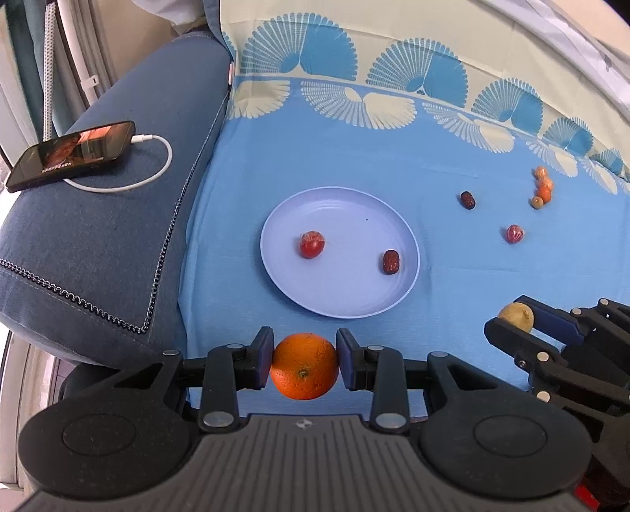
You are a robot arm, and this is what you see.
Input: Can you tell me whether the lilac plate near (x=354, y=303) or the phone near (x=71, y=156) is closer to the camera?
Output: The phone is nearer the lens.
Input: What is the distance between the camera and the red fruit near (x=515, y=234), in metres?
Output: Its depth is about 0.403 metres.
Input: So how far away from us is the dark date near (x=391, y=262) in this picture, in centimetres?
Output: Its depth is about 36.0 centimetres.
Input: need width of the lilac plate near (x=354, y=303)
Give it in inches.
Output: roughly 8.0 inches
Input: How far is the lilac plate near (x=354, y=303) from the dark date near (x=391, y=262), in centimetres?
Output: My estimate is 7.2 centimetres.
